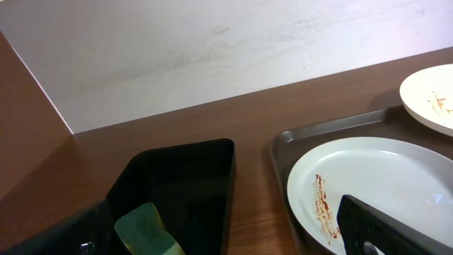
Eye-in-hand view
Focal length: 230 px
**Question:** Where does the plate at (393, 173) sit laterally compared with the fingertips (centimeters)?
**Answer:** right 20.9

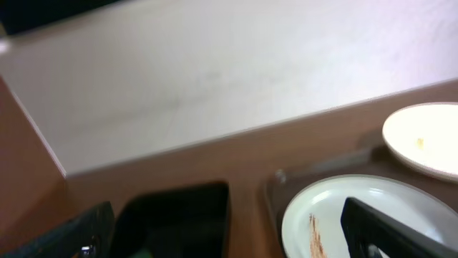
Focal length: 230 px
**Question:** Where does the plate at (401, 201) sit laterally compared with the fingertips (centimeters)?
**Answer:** right 22.4

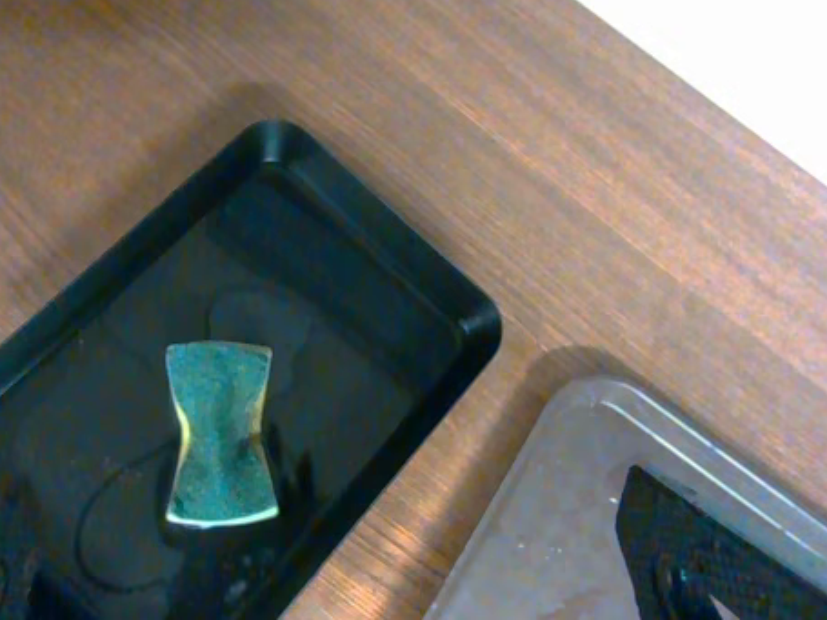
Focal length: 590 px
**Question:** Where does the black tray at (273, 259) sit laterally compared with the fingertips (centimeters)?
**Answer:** left 3.7

